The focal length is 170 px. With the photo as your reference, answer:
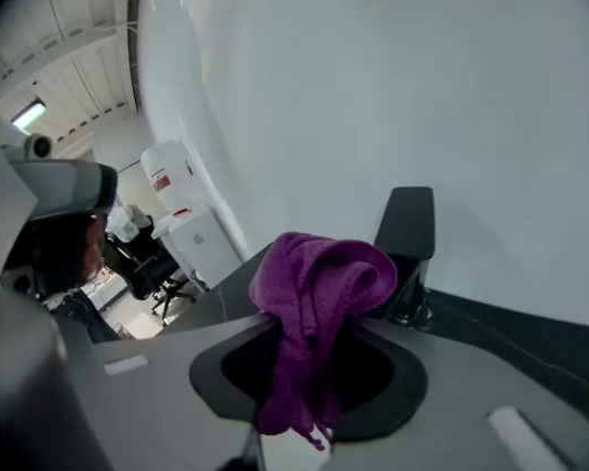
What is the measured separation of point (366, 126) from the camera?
0.18 meters

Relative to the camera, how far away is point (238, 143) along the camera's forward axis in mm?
412

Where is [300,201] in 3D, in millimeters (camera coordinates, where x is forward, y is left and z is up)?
(366, -13, 75)

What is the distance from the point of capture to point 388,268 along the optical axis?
9.7cm

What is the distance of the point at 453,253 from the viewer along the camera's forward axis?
0.576 ft

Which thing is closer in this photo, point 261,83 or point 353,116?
point 353,116

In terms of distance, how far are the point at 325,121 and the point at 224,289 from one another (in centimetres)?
43.1

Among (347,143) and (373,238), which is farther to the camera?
(373,238)

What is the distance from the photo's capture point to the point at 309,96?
0.20m

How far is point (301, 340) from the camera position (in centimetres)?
7.9

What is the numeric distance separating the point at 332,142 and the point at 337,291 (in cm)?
22.4

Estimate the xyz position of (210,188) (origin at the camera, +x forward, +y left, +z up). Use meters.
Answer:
(0.859, 0.457, 0.250)

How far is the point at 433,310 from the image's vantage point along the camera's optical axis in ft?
0.66

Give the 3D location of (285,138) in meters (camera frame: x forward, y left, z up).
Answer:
(0.290, 0.021, 0.179)

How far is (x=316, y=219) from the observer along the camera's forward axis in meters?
0.36

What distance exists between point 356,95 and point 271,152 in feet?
0.71

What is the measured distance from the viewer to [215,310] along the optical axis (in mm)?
364

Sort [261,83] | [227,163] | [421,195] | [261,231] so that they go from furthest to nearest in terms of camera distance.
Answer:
[261,231]
[227,163]
[261,83]
[421,195]

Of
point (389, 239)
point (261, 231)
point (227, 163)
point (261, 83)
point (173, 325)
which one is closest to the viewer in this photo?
point (389, 239)

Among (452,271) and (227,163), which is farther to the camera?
(227,163)

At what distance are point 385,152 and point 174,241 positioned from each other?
3.766ft

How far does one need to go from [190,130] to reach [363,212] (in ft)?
2.77

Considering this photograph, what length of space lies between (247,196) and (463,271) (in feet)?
1.93
